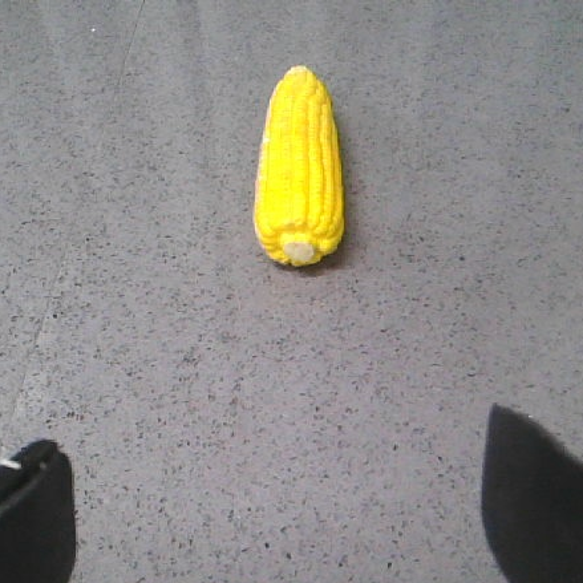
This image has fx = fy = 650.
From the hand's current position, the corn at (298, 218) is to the right.
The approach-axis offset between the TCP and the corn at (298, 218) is 245 mm.
